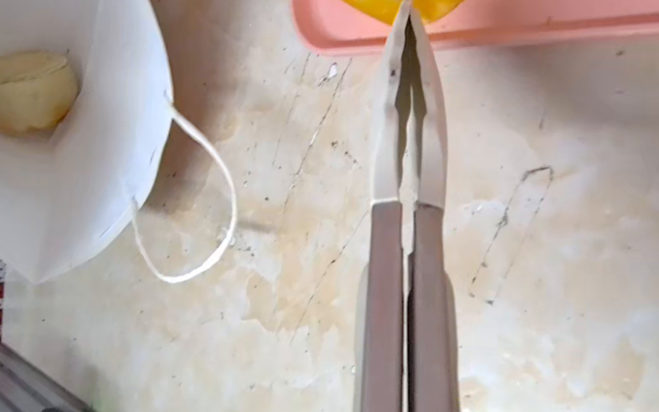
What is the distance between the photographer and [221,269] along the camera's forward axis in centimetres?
34.6

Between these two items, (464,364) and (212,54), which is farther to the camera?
(212,54)

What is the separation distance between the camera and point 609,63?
7.22 inches

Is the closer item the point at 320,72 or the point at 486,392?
the point at 486,392

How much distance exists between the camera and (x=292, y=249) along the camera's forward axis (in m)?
0.30

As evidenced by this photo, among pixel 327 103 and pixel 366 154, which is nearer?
pixel 366 154

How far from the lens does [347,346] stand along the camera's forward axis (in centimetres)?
26.3

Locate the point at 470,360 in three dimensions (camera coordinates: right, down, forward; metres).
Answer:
(0.059, 0.060, 0.212)

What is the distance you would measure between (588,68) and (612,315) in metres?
0.08

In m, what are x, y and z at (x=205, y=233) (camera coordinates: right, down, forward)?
(-0.077, 0.019, 0.361)

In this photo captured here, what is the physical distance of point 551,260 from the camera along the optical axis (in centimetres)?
19.2

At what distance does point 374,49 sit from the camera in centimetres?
25.5

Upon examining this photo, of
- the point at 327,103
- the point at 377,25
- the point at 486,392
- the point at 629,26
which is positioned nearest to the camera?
the point at 629,26

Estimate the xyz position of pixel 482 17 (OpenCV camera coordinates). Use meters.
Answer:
(0.065, -0.072, 0.222)

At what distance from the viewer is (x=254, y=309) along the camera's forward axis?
31.9 centimetres

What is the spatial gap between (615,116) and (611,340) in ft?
0.24

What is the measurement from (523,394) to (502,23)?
0.14 metres

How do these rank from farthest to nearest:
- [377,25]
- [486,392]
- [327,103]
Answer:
1. [327,103]
2. [377,25]
3. [486,392]

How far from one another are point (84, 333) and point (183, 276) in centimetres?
16.7

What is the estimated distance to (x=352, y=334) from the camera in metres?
0.26

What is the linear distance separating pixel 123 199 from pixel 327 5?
0.16 m

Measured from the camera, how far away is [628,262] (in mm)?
172

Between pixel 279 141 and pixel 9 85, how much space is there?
0.686 ft
